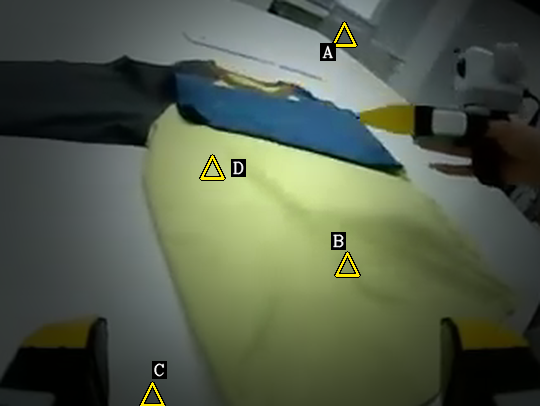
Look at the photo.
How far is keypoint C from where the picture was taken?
13.3 cm
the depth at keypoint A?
261.3 cm
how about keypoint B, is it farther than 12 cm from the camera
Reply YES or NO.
YES
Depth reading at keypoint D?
27.4 cm
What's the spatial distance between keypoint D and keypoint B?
13.1 cm
